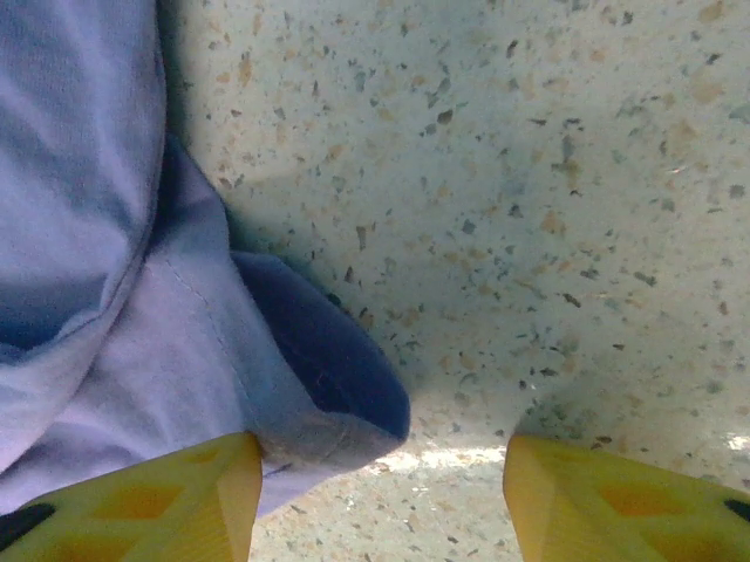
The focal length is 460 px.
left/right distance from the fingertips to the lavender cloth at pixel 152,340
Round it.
6 cm left, approximately.
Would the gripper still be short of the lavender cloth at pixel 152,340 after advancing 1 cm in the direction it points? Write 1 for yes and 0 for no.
1
